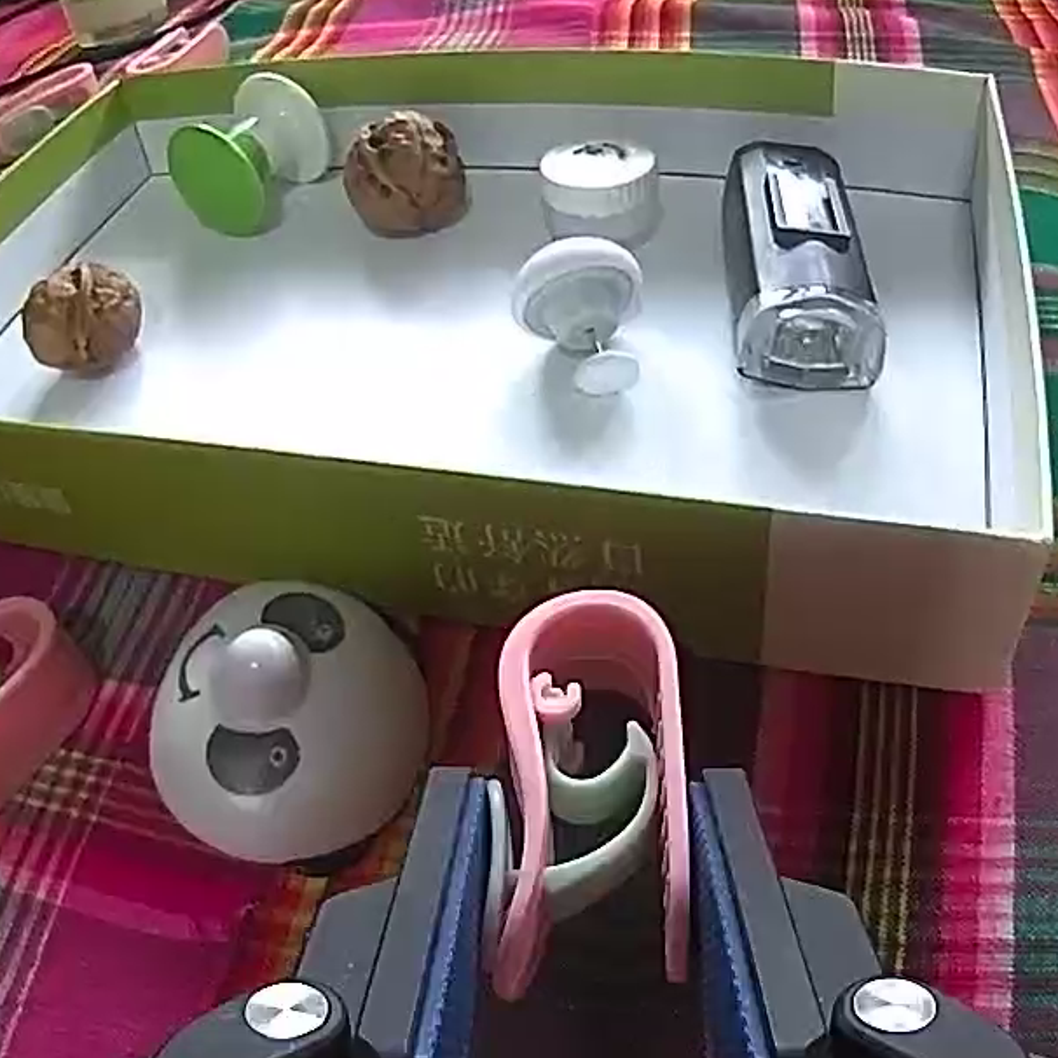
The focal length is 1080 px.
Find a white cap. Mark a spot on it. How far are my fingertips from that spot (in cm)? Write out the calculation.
Where the fingertips would meet: pixel (582, 831), depth ≈ 12.9 cm
White cap: pixel (596, 185), depth ≈ 22.8 cm
Ahead = object depth − fingertip depth = 22.8 − 12.9 = 9.9 cm
Right of the fingertips ≈ 0.4 cm
Down from the fingertips ≈ -11.3 cm
Straight-line distance = √(ahead² + right² + down²) = √(9.9² + 0.4² + (-11.3)²) = 15.0 cm
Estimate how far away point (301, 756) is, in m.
0.14
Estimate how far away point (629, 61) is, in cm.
24.1
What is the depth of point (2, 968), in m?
0.14
